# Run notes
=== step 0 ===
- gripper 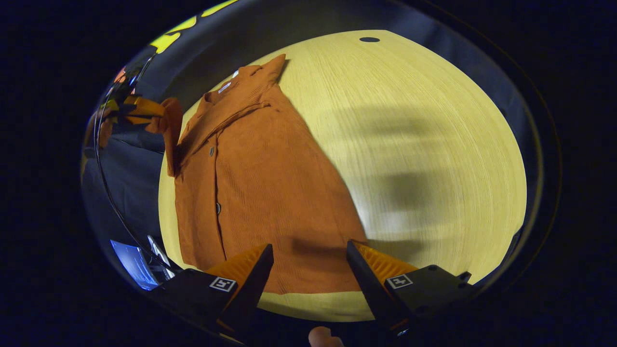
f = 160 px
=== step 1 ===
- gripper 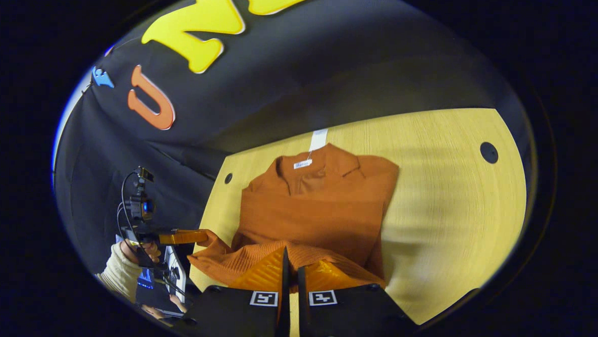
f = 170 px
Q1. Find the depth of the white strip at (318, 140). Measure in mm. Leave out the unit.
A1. 454

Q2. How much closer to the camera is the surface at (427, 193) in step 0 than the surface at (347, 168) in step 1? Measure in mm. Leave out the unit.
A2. 200

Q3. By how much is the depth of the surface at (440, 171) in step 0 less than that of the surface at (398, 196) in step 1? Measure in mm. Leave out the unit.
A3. 127

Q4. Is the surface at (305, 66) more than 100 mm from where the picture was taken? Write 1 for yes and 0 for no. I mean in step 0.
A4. 1

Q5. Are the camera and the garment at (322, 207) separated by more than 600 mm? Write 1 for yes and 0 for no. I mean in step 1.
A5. 0

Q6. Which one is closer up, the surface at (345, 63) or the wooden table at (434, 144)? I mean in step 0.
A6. wooden table at (434, 144)

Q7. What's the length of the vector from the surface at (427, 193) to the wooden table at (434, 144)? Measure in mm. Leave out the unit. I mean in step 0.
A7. 64

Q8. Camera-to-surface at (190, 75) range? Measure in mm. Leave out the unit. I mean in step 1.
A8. 236

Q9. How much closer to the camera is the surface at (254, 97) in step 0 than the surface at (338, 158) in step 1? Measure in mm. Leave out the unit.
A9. 104

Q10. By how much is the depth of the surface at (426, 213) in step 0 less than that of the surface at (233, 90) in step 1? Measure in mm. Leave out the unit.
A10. 167

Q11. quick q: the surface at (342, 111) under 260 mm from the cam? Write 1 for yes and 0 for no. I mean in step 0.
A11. 1

